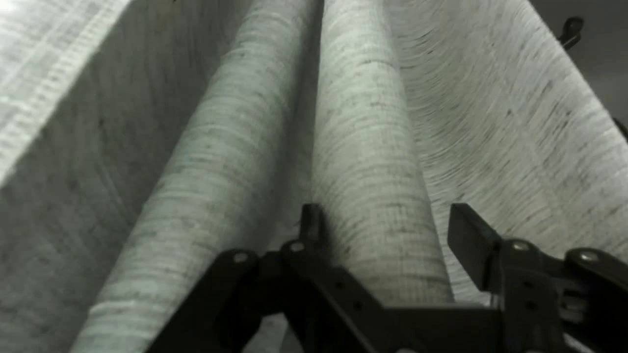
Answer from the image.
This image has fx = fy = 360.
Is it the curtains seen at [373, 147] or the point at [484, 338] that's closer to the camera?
point at [484, 338]

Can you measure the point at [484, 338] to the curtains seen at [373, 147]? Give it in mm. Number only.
93

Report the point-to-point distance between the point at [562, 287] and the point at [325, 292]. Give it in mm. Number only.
78

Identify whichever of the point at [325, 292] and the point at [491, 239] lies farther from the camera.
point at [491, 239]

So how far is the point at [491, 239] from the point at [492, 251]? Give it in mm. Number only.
5

